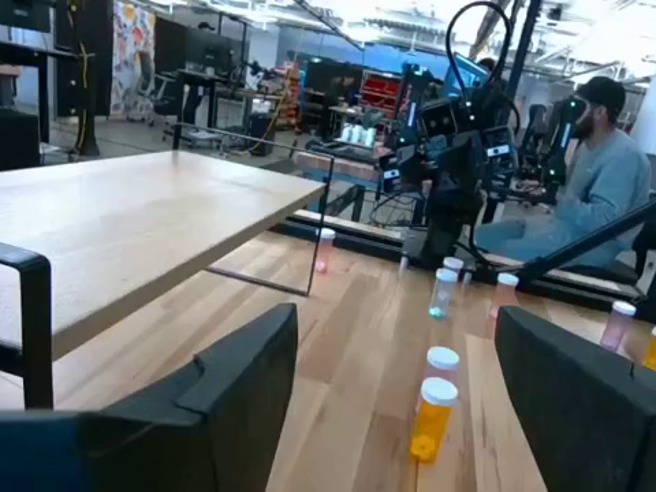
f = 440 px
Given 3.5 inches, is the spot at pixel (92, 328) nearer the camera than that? no
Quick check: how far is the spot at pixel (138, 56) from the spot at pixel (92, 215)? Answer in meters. approx. 4.826 meters
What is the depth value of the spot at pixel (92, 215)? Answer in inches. approx. 11.7 inches
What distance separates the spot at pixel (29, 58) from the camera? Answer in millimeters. approx. 3780 millimeters
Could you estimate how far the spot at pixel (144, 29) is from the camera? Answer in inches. approx. 172.6 inches
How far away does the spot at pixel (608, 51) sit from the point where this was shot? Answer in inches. approx. 145.8 inches
